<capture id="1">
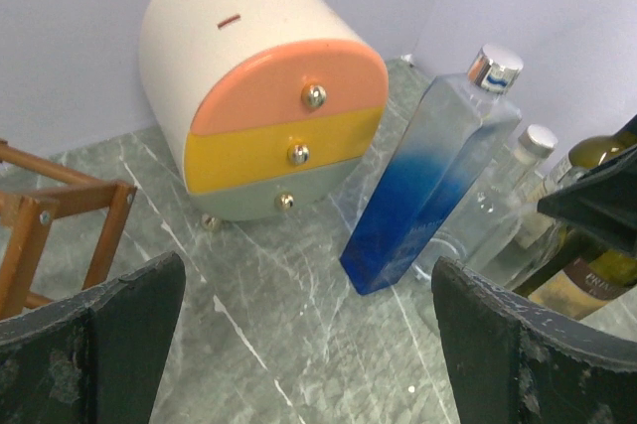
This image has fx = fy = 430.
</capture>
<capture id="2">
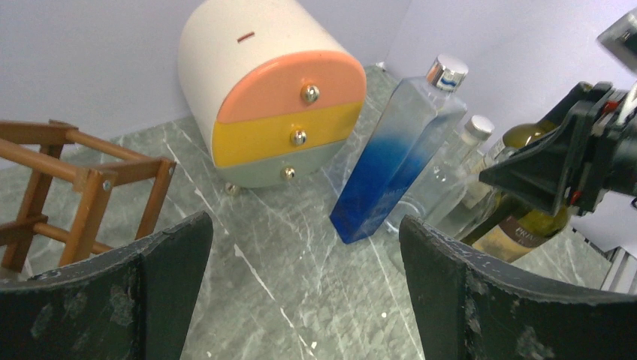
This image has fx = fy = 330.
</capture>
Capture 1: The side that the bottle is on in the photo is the right.
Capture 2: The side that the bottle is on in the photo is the right.
